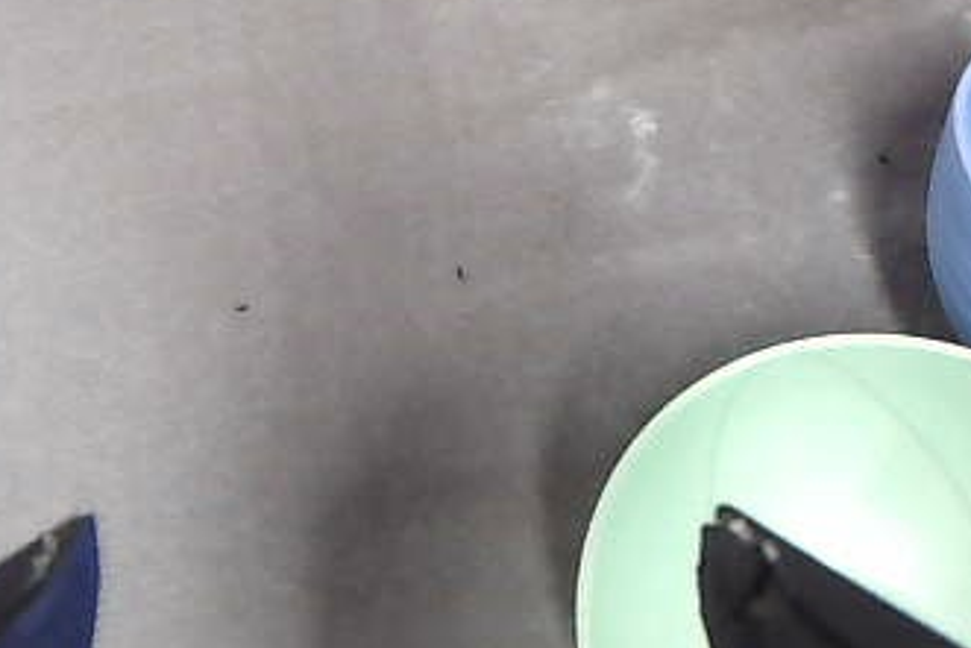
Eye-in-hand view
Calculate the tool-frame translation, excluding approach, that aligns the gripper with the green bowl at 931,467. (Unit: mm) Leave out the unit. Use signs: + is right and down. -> [140, 98]
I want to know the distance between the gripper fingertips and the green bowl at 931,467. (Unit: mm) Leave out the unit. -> 264
